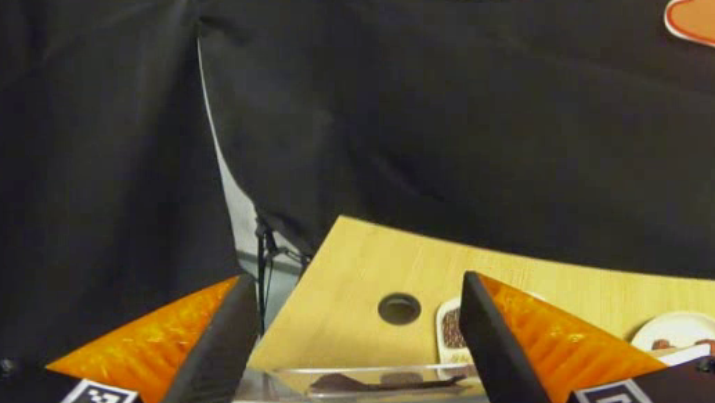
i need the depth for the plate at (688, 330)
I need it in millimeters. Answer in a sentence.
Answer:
The plate at (688, 330) is at a depth of 468 mm.
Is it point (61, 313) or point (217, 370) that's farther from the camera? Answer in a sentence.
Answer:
Seen from the camera, of point (61, 313) and point (217, 370) the further one is point (61, 313).
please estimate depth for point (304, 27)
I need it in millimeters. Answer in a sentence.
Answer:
Measured from the camera, point (304, 27) is 661 mm away.
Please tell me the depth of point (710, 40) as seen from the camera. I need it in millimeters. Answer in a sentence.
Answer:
From the viewpoint of this photo, point (710, 40) is 349 mm away.
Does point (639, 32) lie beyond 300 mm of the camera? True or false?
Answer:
True.
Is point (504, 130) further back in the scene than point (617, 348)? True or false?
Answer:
True.
